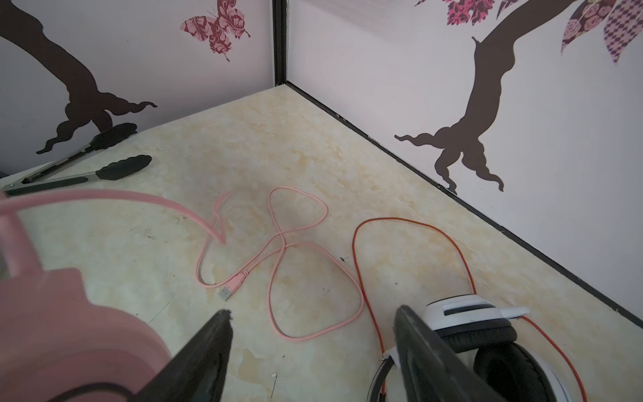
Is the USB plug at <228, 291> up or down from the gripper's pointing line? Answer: It's down in the gripper's frame.
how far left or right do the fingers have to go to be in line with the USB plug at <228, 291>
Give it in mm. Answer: From here, 123 millimeters to the left.
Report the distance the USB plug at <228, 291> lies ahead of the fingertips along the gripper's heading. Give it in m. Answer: Still 0.179 meters.
